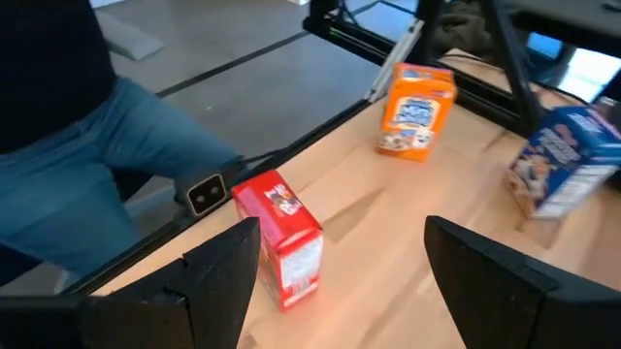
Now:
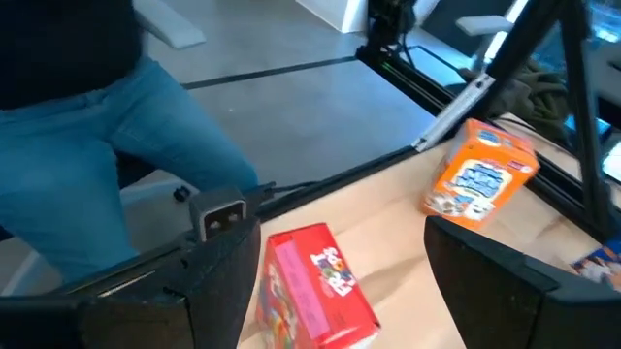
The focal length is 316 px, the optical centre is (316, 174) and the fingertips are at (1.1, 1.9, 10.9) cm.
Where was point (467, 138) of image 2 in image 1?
[394, 79]
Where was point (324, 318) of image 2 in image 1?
[279, 231]
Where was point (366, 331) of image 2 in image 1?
[312, 234]
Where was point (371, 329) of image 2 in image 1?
[315, 232]
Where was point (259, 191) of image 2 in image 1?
[232, 164]
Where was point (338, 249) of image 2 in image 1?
[286, 185]
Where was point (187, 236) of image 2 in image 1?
[181, 214]
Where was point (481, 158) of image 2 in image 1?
[409, 94]
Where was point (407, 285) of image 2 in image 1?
[370, 214]
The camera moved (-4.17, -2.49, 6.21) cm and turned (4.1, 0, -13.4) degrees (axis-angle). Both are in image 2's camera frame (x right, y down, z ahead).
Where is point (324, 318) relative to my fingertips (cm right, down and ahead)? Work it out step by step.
Match in image 1: (279, 231)
Lens distortion: small
Without the rotation = (279, 231) rotated by (-4.1, 0, 13.4) degrees = (263, 244)
Parallax in y = 244 - 318 = -74 px
Pixels from centre = 244 - 174 = 70 px
Depth = (focal length × move down - pixels from centre × move ahead) / parallax = (316 × (-2.49) - 70 × 6.21) / (-74) = (-786.84 - 434.7) / (-74) = -1221.54 / (-74) = 16.5 cm
Right of the camera = (x - centre x) × depth / focal length = (324 - 316) × 16.5 / 316 = 0.4 cm
Down from the camera = (y - centre y) × depth / focal length = (318 - 174) × 16.5 / 316 = 7.5 cm
Offset = (right, down, depth) - fingertips = (0.4, 7.5, 16.5) - (1.1, 1.9, 10.9) = (-0.7, 5.6, 5.6) cm
Is that point where the fingertips would close? no
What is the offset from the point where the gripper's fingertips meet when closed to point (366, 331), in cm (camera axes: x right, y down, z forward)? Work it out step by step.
Match in image 1: (312, 234)
Lens distortion: small
Without the rotation = (312, 234) rotated by (-4.1, 0, 13.4) degrees = (295, 255)
Parallax in y = 255 - 331 = -76 px
Pixels from centre = 255 - 174 = 81 px
Depth = (focal length × move down - pixels from centre × move ahead) / parallax = (316 × (-2.49) - 81 × 6.21) / (-76) = (-786.84 - 503.01) / (-76) = -1289.85 / (-76) = 17.0 cm
Right of the camera = (x - centre x) × depth / focal length = (366 - 316) × 17.0 / 316 = 2.7 cm
Down from the camera = (y - centre y) × depth / focal length = (331 - 174) × 17.0 / 316 = 8.4 cm
Offset = (right, down, depth) - fingertips = (2.7, 8.4, 17.0) - (1.1, 1.9, 10.9) = (1.6, 6.5, 6.1) cm
Is that point where the fingertips would close? no
